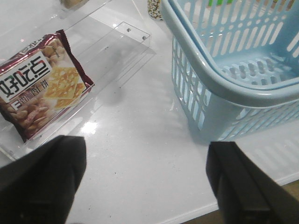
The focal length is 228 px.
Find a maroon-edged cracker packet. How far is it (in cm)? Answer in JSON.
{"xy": [40, 87], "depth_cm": 34.3}
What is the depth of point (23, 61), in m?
0.316
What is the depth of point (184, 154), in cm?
37.4
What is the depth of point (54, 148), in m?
0.095
